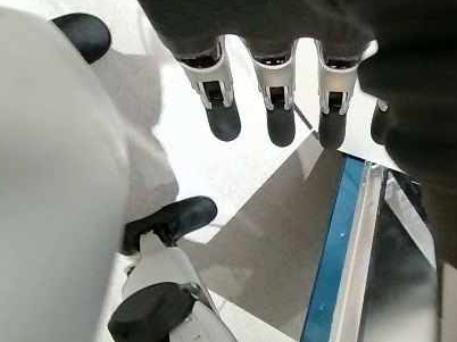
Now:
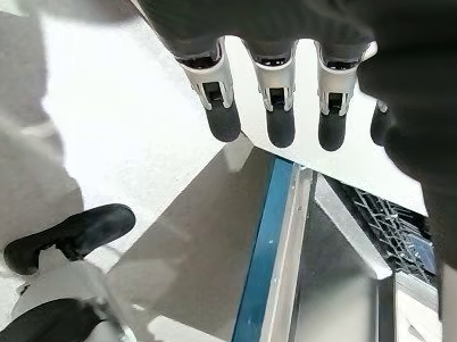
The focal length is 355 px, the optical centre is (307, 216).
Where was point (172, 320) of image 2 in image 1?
[243, 311]
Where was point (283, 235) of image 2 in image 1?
[354, 230]
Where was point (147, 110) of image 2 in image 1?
hidden
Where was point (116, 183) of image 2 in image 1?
[204, 178]
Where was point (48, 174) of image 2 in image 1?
[149, 168]
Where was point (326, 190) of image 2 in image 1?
[396, 189]
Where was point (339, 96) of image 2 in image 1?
on the gripper
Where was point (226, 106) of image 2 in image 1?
on the gripper
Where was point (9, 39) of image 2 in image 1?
[126, 51]
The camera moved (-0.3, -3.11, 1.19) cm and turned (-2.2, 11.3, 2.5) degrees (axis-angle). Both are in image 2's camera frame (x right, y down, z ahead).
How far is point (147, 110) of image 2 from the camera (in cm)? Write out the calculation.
In image 1: hidden, so can't triangulate
Depth by eye ≈ 64.0 cm
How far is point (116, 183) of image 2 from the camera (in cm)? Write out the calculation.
In image 1: (204, 178)
Lens distortion: small
With the camera's turn undone = (204, 178) rotated by (2.2, -11.3, -2.5) degrees = (120, 167)
Shift in y = 167 − 183 = -16 px
Pixels from centre = 167 − 216 = -49 px
Depth = (focal length × move down − pixels from centre × move ahead) / shift = (355 × (-3.11) − (-49) × 1.19) / (-16) = (-1104.05 − (-58.31)) / (-16) = -1045.74 / (-16) = 65.4 cm
